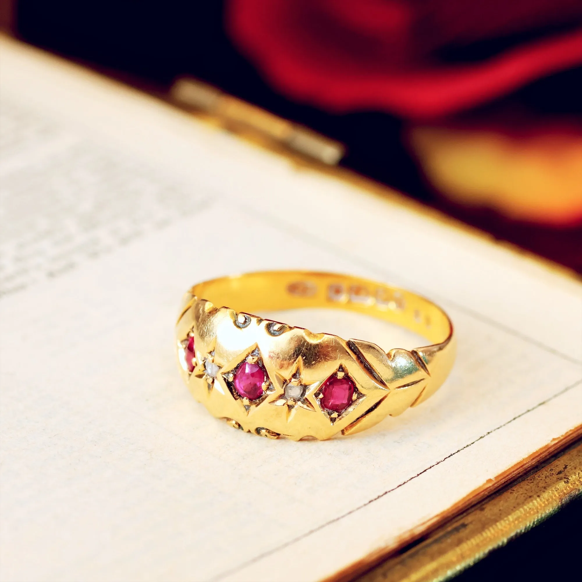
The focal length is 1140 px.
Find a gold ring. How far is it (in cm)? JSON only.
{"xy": [306, 359], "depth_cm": 8.0}
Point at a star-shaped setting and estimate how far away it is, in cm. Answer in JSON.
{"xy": [294, 392], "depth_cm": 8.1}
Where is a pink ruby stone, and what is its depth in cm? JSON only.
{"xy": [249, 380], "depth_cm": 8.2}
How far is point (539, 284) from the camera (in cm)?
9.6
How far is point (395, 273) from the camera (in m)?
0.104
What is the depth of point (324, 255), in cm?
10.6
